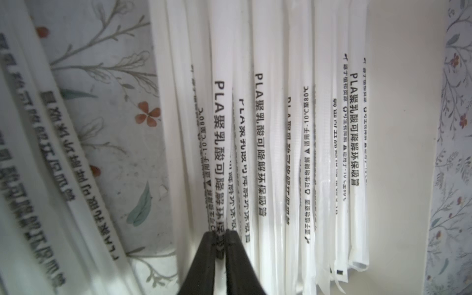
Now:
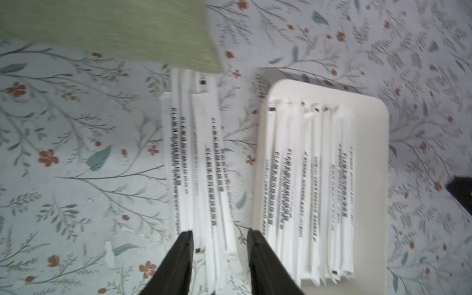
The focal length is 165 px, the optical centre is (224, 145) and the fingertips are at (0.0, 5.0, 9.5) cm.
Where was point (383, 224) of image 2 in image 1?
[428, 187]
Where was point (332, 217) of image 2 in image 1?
[336, 193]
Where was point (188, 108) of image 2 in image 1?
out of view
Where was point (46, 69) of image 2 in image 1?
out of view
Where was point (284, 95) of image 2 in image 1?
out of view
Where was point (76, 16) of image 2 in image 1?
out of view
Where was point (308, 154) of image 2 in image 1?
[295, 85]
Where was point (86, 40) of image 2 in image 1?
out of view
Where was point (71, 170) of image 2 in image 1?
out of view
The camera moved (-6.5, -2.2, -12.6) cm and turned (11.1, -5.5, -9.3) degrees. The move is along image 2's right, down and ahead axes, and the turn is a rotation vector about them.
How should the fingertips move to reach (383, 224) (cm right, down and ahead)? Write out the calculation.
In image 1: (428, 187)
Lens distortion: small
With the camera's turn undone = (428, 187) rotated by (-11.1, 5.5, 9.3) degrees = (484, 277)
Parallax in x = 484 - 383 = 101 px
Pixels from centre = 484 - 224 = 260 px
Depth = (focal length * move right - pixels from centre * move ahead) / parallax = (165 * (-6.5) - 260 * (-12.6)) / 101 = (-1072.5 - (-3276)) / 101 = 2203.5 / 101 = 21.8 cm
Right of the camera ~ 21.2 cm
Down from the camera ~ 9.8 cm
Offset = (right, down, depth) - fingertips = (21.2, 9.8, 21.8) - (0.0, 5.0, 9.5) = (21.2, 4.8, 12.3) cm
Between the fingers? no
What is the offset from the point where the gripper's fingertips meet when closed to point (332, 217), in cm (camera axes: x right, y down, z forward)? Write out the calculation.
In image 1: (336, 193)
Lens distortion: small, but non-square pixels can throw off triangulation
Depth by eye ~ 23.9 cm
Right of the camera ~ 15.8 cm
Down from the camera ~ 9.7 cm
Offset = (right, down, depth) - fingertips = (15.8, 9.7, 23.9) - (0.0, 5.0, 9.5) = (15.8, 4.7, 14.4) cm
Between the fingers? no
